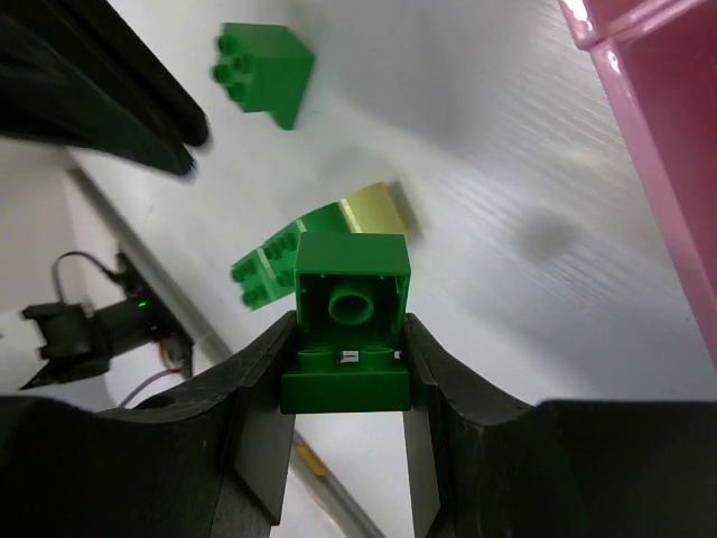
Input: which is nearer, the point at x=398, y=296 or the loose green lego seen at x=266, y=72
Output: the point at x=398, y=296
Input: Please tell me the depth of the point at x=334, y=445 as seen from the camera. Give it in inches.
Output: 13.9 inches
Input: How much distance separates the camera from the dark green lego seen at x=348, y=324 (inches)?
Output: 5.0 inches
Input: For this image, is the point at x=370, y=467 less than 7 inches away from the camera? (Y/N)
Output: N
Input: Can you estimate how far the dark green lego seen at x=348, y=324 is from the pink tray wall seen at x=661, y=124 (inches)?
Output: 3.4 inches
